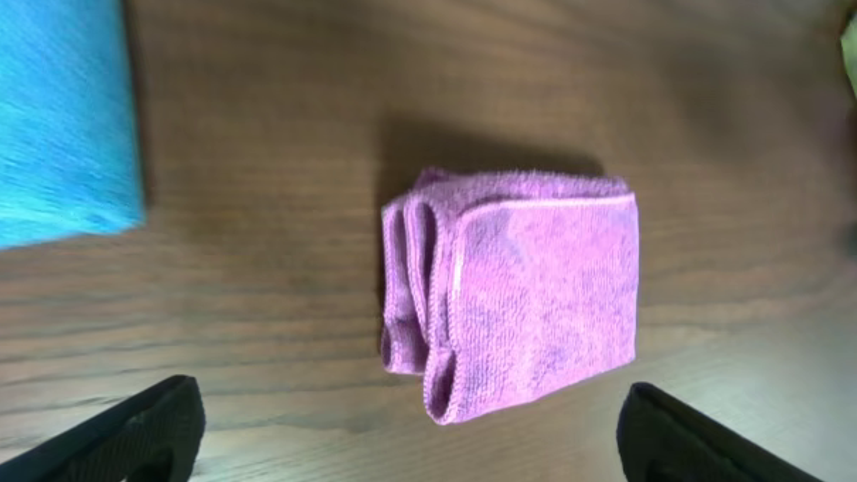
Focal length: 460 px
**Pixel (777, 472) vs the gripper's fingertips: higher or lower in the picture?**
lower

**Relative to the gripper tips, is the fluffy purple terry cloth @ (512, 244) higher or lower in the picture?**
higher

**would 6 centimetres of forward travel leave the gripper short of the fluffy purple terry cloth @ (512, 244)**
yes

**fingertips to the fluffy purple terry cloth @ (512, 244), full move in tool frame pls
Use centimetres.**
right by 5.0 centimetres, then down by 2.6 centimetres, then forward by 12.3 centimetres

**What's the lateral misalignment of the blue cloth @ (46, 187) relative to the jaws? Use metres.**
left by 0.125 metres

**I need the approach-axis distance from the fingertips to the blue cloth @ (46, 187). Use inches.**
3.1 inches

